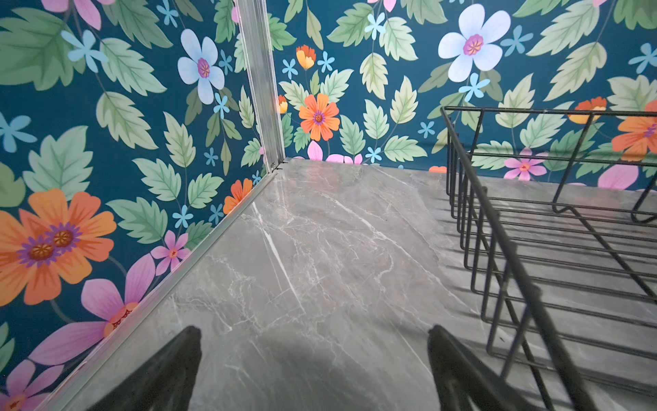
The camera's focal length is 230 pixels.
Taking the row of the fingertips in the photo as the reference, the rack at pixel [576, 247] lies above it.
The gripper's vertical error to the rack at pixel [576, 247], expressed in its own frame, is 6.4 centimeters down.
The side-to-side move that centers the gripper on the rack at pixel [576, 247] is 29.6 centimeters to the right.
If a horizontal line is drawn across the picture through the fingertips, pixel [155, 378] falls below it.
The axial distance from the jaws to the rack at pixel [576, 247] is 14.7 centimeters.
